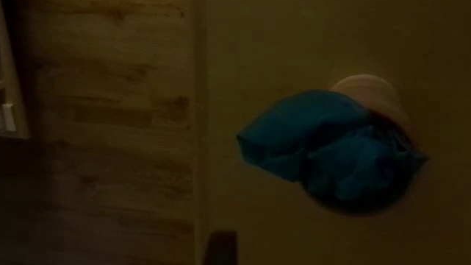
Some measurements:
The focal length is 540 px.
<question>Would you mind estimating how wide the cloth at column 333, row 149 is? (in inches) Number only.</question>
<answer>3.5</answer>
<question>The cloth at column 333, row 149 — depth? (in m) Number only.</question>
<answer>0.417</answer>
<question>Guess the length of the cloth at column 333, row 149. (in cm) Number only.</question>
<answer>13.4</answer>
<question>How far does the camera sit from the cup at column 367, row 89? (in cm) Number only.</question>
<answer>49.0</answer>
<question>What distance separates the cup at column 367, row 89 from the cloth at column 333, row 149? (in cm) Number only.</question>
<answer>10.2</answer>
